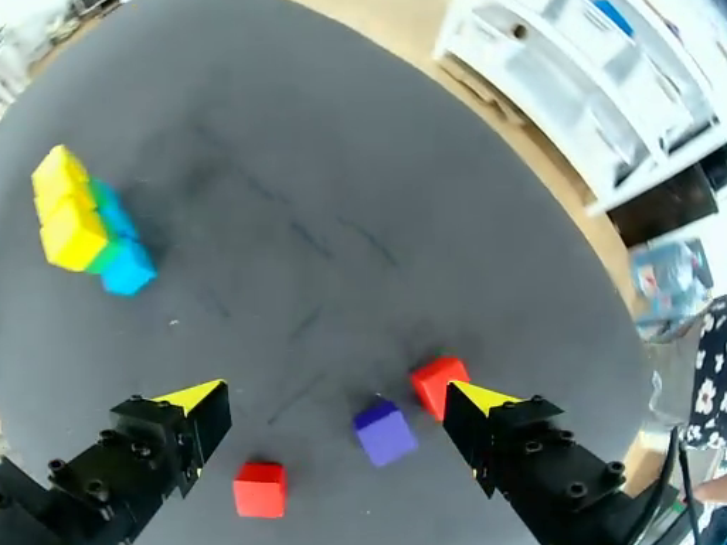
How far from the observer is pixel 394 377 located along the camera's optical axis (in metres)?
0.201

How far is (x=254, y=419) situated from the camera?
181 mm

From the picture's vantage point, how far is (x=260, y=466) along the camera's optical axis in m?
0.170

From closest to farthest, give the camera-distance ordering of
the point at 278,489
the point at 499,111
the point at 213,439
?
the point at 213,439 < the point at 278,489 < the point at 499,111

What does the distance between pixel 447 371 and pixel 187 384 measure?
180mm

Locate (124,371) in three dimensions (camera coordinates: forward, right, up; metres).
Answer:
(0.172, -0.189, -0.078)

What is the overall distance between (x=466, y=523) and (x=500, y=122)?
1.468 m

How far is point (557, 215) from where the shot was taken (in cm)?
25.0

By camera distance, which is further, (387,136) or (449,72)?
(449,72)

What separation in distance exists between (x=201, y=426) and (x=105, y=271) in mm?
162

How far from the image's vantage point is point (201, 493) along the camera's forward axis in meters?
0.160

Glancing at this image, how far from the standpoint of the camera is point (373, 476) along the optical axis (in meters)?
0.183

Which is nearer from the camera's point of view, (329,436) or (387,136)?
(329,436)

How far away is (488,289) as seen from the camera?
22.3cm

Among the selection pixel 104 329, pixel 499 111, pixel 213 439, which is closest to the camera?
pixel 213 439

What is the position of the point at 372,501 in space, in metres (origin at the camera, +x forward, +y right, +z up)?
(0.178, 0.009, -0.173)

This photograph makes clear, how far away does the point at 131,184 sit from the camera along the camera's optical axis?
0.205 m

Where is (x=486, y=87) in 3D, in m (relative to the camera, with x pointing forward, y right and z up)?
(1.162, 0.607, 0.901)

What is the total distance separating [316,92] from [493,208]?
0.638 feet

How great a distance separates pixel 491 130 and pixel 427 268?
0.169 meters

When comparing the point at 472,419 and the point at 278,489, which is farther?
the point at 278,489

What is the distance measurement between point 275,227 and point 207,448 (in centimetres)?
16.4

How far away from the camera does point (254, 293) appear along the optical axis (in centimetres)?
20.0
